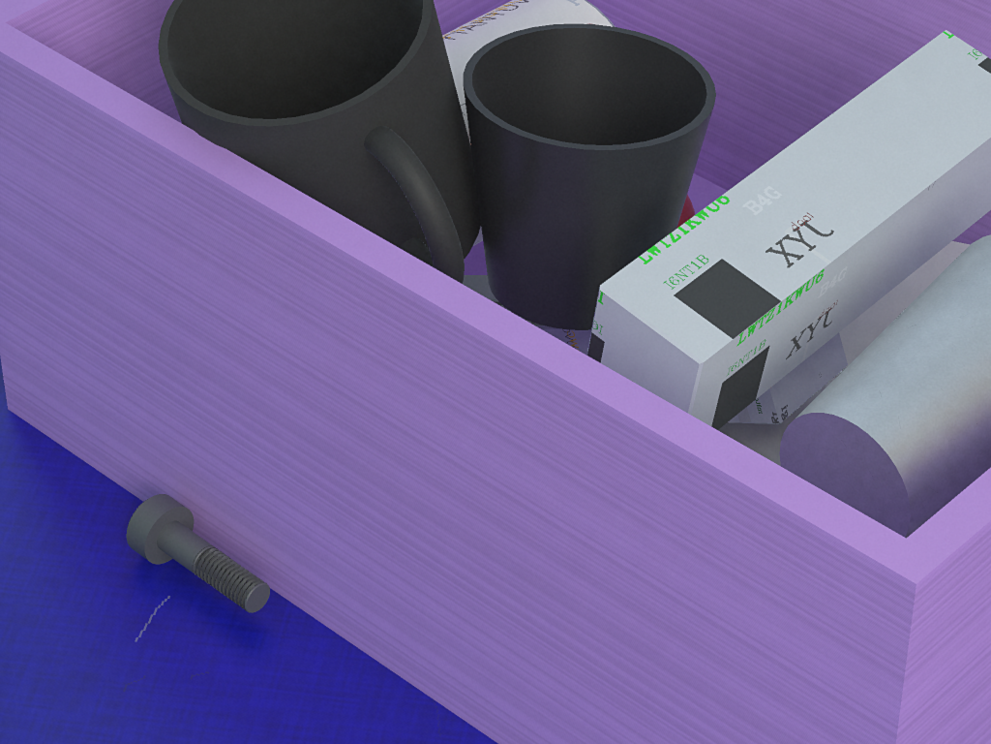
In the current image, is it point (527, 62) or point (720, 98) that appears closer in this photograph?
point (527, 62)

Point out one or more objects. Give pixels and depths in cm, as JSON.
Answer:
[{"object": "bolt", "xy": [176, 540], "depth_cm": 98.8}, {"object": "mug", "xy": [350, 141], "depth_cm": 89.5}]

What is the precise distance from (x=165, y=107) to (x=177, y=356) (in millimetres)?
121

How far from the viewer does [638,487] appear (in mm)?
815

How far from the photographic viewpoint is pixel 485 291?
1026mm

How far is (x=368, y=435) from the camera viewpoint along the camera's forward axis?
0.90 meters

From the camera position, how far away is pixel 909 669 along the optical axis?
2.533 ft

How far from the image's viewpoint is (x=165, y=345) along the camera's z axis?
963 millimetres

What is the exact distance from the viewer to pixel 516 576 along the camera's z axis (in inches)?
34.69

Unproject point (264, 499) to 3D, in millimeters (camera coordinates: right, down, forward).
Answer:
(-78, 43, 966)

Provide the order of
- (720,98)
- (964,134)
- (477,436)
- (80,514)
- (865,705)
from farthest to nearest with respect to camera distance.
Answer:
(720,98) → (80,514) → (964,134) → (477,436) → (865,705)

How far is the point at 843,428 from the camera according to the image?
0.81 m

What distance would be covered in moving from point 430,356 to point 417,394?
0.76 inches

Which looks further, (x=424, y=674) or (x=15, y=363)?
(x=15, y=363)

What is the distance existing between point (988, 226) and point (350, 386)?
30.0 cm

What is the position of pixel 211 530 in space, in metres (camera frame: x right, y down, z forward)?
(-0.100, 0.056, 1.003)

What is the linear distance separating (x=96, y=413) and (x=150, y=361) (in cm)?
5.4

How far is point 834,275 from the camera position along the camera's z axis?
88.4cm
